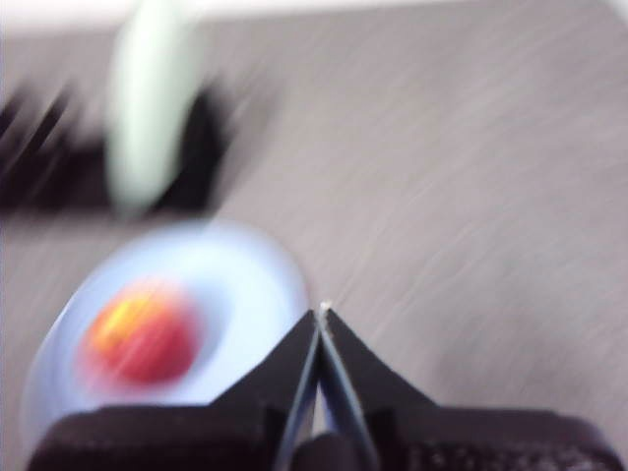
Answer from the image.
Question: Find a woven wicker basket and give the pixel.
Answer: I don't see the woven wicker basket anywhere in the frame.

